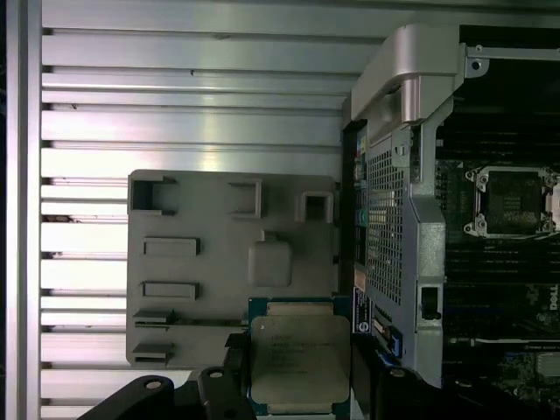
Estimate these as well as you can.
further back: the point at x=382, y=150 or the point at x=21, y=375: the point at x=21, y=375
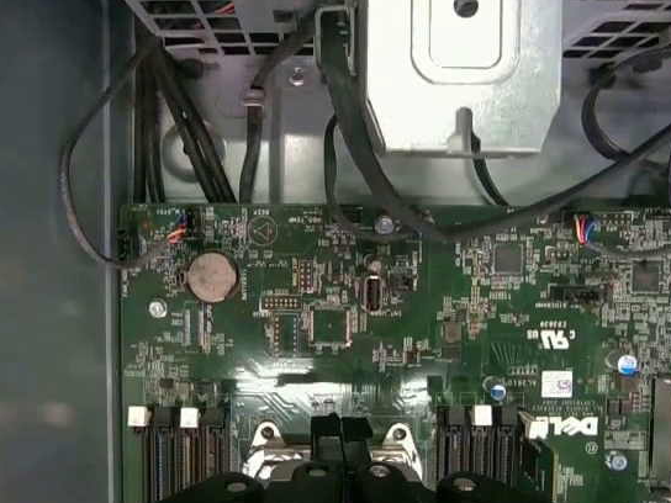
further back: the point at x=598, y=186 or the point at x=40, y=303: the point at x=598, y=186
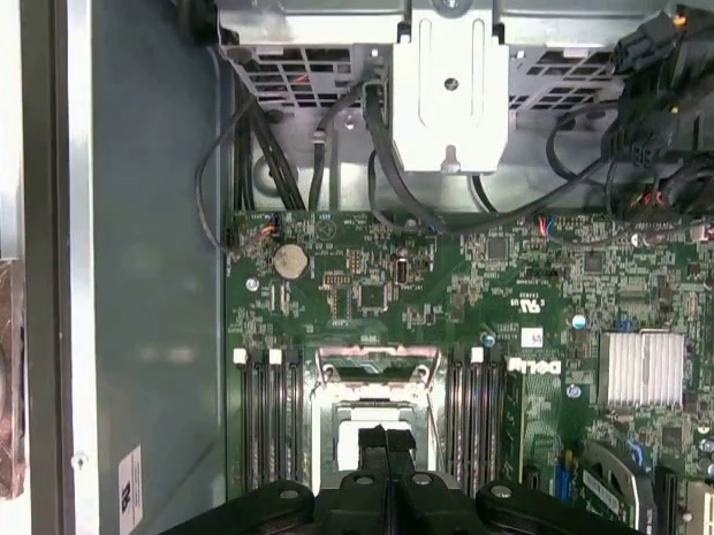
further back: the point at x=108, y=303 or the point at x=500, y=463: the point at x=500, y=463
